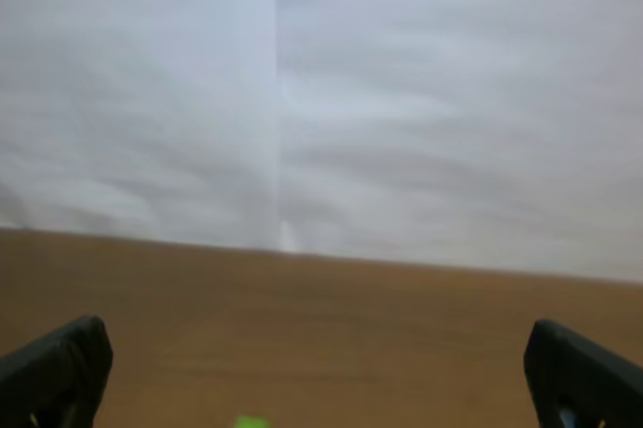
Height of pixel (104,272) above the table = 0.000 m.
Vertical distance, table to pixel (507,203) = 0.105 m.
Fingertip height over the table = 0.236 m.
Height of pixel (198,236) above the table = 0.032 m.
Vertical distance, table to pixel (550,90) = 0.251 m.
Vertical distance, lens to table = 0.298 m.
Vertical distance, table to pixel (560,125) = 0.209 m.
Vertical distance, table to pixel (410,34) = 0.313 m.
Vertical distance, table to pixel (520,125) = 0.208 m.
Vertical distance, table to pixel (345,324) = 0.000 m.
